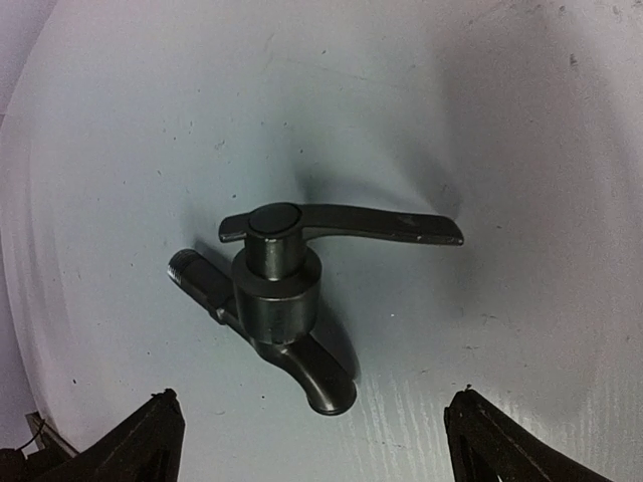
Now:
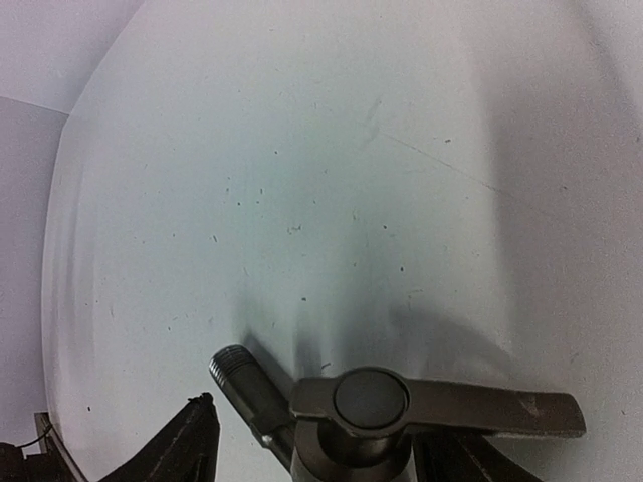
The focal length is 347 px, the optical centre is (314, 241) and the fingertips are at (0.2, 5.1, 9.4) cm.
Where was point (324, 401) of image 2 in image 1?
[242, 225]
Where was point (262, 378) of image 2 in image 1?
[210, 267]
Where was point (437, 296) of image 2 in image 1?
[331, 163]
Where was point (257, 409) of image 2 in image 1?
[208, 290]
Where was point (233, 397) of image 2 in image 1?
[189, 289]
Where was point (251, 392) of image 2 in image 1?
[202, 279]
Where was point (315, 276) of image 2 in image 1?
[240, 175]
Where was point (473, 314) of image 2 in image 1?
[360, 170]
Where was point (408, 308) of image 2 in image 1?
[310, 178]
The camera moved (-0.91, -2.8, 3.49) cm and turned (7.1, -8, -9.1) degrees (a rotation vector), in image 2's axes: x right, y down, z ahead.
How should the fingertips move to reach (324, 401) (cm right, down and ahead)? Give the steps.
In image 1: (242, 225)
Lens distortion: too large to triangulate
Estimated depth: about 6.8 cm
Right of the camera: about 0.2 cm
Down from the camera: about 3.4 cm
Offset = (right, down, depth) - fingertips = (0.2, 3.4, 6.8) - (0.2, 5.1, 9.4) = (0.0, -1.7, -2.6) cm
Would the fingertips close on that exact spot? no
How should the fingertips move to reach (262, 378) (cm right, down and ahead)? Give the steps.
In image 1: (210, 267)
Lens distortion: too large to triangulate
Estimated depth: about 13.0 cm
Right of the camera: about -2.0 cm
Down from the camera: about 5.4 cm
Offset = (right, down, depth) - fingertips = (-2.0, 5.4, 13.0) - (0.2, 5.1, 9.4) = (-2.2, 0.3, 3.6) cm
Would the fingertips close on that exact spot? no
